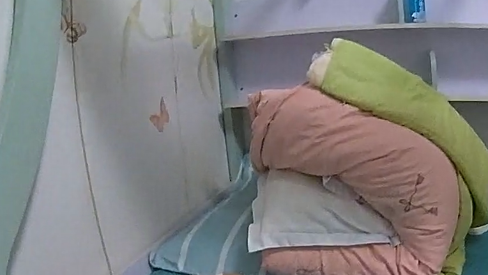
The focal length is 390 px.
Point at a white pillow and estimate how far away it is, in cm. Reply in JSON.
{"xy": [309, 219], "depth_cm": 91.6}
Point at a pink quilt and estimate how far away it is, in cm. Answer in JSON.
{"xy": [425, 215], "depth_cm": 83.8}
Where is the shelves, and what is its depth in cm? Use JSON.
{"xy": [411, 28], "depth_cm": 122.1}
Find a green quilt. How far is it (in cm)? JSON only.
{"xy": [418, 110], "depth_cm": 94.3}
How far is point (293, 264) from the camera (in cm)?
90.3
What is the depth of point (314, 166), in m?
0.928
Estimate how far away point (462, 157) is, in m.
0.924
